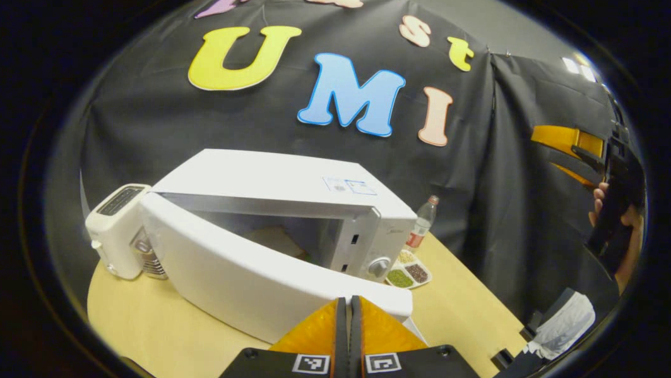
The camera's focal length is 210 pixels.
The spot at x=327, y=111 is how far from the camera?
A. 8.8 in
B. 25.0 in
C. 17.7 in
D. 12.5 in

B

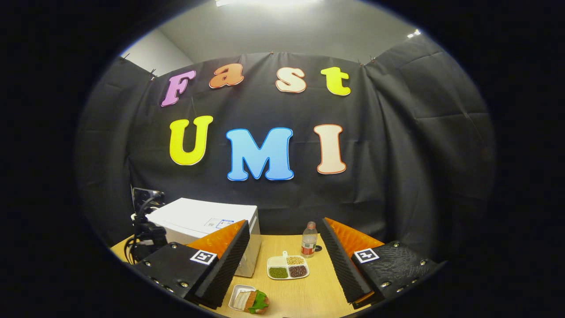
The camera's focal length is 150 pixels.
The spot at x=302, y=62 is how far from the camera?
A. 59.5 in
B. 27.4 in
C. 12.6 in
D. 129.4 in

B

